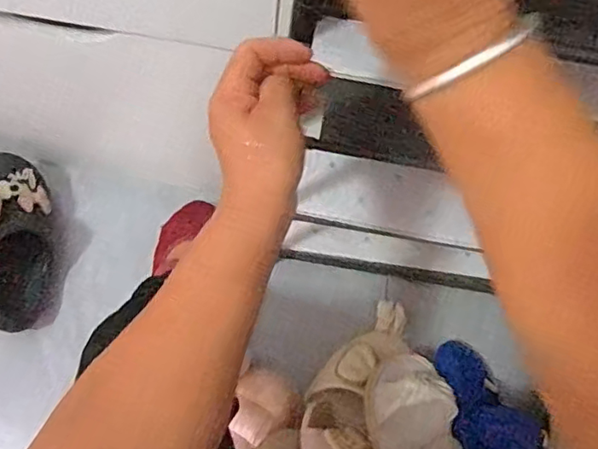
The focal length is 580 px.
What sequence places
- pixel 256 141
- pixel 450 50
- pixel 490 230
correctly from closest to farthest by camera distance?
pixel 450 50, pixel 490 230, pixel 256 141

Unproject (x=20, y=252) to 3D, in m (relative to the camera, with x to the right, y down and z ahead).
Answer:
(-0.395, 0.039, 0.800)

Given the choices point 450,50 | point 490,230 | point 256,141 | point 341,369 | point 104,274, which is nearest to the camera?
point 450,50

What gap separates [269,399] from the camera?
2.529 feet

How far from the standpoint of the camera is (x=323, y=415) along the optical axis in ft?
2.322

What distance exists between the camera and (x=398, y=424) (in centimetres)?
67.3

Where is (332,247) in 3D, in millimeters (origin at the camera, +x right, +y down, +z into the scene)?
(48, 34, 853)

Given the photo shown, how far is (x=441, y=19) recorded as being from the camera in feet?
0.757

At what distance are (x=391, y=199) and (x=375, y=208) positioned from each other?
0.87 inches

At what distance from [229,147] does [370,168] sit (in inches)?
14.27

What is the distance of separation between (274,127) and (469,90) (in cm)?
12.9

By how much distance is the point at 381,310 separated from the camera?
86.3 cm

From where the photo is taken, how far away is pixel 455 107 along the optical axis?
0.255m

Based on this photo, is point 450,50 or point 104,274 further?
point 104,274

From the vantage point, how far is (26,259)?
809mm

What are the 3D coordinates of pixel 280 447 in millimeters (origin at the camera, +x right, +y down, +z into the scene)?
(-23, 271, 703)

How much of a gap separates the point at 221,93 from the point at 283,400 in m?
0.524

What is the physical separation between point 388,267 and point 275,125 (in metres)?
0.535

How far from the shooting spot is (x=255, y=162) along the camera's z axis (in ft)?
1.136

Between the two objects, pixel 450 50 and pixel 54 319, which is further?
pixel 54 319

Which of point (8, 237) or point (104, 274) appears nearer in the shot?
point (8, 237)

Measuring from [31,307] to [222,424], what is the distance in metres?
0.595

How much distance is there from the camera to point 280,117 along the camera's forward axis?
34.6 cm
